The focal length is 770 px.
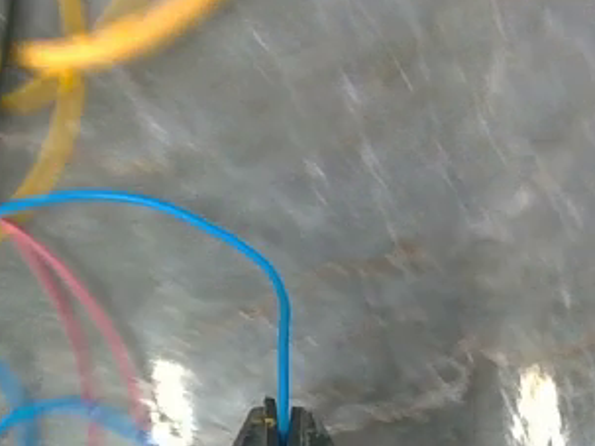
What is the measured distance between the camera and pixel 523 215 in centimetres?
16.5

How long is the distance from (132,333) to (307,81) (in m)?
0.070

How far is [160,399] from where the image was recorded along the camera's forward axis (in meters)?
0.173

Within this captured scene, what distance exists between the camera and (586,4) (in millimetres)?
170

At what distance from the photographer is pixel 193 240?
0.582ft

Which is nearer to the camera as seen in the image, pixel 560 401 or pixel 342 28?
pixel 560 401

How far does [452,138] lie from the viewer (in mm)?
170

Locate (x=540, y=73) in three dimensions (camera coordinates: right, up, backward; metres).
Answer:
(0.052, 0.031, -0.169)

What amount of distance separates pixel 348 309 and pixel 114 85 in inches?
3.02

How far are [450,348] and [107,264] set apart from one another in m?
0.081

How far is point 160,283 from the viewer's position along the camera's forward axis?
0.582ft

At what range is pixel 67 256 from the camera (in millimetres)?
182

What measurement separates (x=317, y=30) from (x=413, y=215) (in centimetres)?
4.7

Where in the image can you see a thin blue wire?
(283,311)

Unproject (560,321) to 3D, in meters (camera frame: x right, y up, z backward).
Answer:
(0.056, -0.021, -0.161)

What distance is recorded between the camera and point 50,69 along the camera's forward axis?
0.596ft
